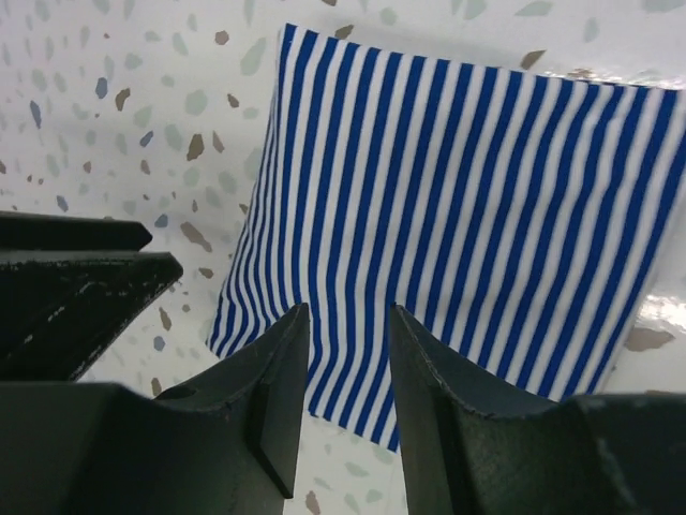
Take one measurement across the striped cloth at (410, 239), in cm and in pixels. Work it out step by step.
Real size ≈ 20.1 cm
Opposite edges: (252, 201), (641, 296)
Size in pixels = √((641 − 252)² + (296 − 201)²) = 400 px
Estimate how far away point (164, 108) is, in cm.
27.6
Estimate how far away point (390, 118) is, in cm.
18.3
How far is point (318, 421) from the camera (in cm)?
28.3
